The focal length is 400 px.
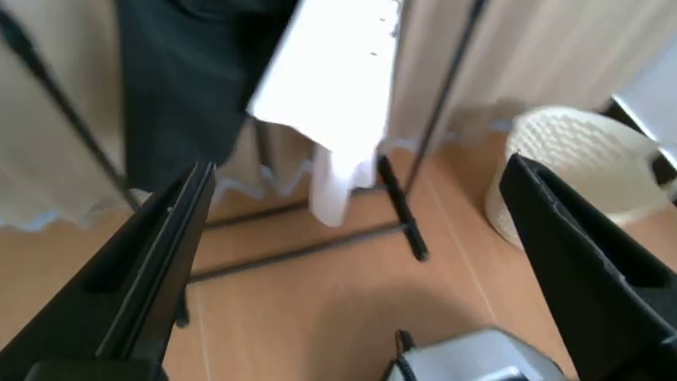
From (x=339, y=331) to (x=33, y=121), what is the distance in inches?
36.88

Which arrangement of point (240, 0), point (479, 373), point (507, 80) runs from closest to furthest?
point (240, 0)
point (479, 373)
point (507, 80)

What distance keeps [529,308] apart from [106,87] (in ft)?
4.222

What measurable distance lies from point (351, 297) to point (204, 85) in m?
0.846

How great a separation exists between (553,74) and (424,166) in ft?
1.666

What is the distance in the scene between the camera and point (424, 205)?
137.7 cm

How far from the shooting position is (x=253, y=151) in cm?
117.5

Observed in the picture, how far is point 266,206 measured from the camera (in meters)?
1.339

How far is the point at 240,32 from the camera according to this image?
1.638 ft

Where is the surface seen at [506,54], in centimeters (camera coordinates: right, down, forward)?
(47.4, -38.7, 112.9)

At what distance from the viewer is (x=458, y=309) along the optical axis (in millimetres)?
1186

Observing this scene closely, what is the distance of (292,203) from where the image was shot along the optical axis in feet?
4.375

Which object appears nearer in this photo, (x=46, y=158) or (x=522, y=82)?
(x=46, y=158)

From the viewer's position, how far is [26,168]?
101.4 cm

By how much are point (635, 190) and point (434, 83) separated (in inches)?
25.62

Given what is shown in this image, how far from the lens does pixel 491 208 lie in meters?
1.325

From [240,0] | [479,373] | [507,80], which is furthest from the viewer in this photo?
[507,80]

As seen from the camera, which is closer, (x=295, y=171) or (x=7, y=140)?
(x=7, y=140)

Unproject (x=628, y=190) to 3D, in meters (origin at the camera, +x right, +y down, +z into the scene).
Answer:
(0.846, 0.000, 1.167)

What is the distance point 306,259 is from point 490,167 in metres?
0.767

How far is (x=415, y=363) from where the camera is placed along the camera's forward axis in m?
0.934

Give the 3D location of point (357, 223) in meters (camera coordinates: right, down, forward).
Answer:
(0.062, 0.109, 1.326)

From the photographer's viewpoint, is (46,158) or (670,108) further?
(670,108)
